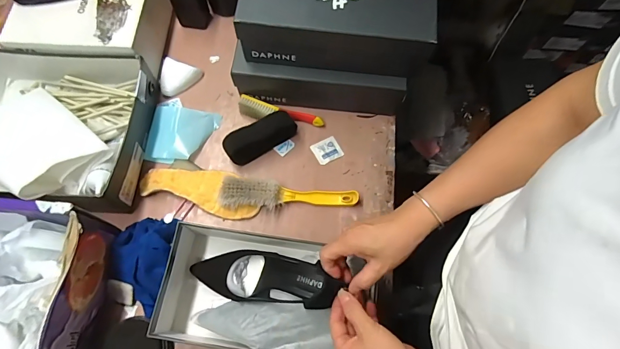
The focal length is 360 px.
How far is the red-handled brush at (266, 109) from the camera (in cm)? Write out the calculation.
Edges: (238, 101), (323, 126)
Real size across the line of sight: about 16.3 cm
Size in the image = sqrt((323 - 238)^2 + (126 - 101)^2) = 89 px
Depth = focal length * real size / size in the image = 360 * 16.3 / 89 = 65.9 cm
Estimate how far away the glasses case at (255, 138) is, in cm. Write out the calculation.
Edges: (227, 155), (292, 118)
Real size across the line of sight: about 13.2 cm
Size in the image = sqrt((292 - 227)^2 + (155 - 118)^2) = 75 px
Depth = focal length * real size / size in the image = 360 * 13.2 / 75 = 63.4 cm
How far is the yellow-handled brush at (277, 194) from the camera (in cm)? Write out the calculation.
Edges: (219, 191), (359, 194)
Real size across the line of sight: about 23.6 cm
Size in the image = sqrt((359 - 219)^2 + (194 - 191)^2) = 140 px
Depth = focal length * real size / size in the image = 360 * 23.6 / 140 = 60.7 cm
